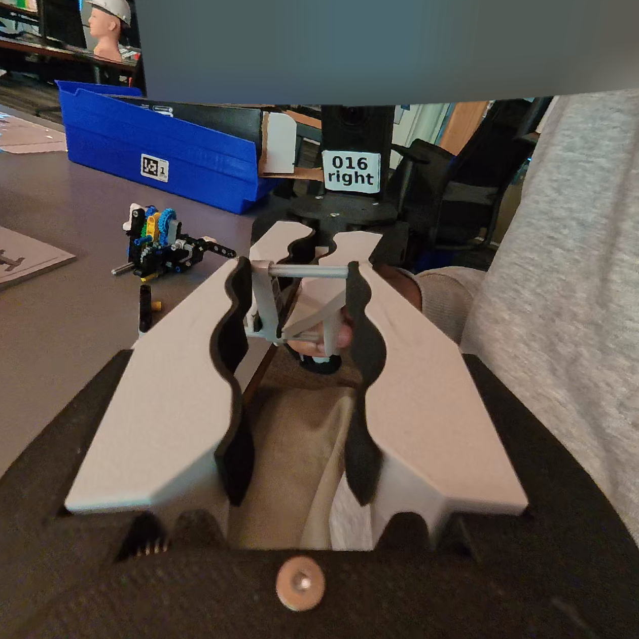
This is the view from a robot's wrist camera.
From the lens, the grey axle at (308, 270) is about 15.0 centimetres away.
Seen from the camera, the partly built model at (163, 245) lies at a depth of 35.9 centimetres.
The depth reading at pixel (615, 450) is 16.3 centimetres.
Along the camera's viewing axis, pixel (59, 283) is 31.2 centimetres out.
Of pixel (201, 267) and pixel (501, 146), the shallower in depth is pixel (201, 267).
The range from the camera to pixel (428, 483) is 6.7 centimetres.
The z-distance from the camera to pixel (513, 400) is 8.3 centimetres.
